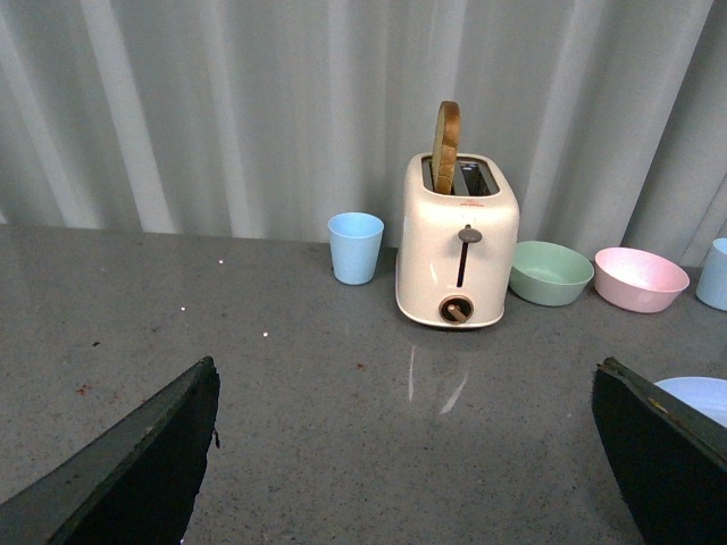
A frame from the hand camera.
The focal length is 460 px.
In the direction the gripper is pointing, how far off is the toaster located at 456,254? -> Around 363 mm.
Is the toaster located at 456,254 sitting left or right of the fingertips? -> Right.
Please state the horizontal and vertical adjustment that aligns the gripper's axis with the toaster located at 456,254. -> Right: 93 mm and down: 154 mm.
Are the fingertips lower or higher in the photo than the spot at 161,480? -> Higher.
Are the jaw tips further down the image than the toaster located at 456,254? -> Yes.
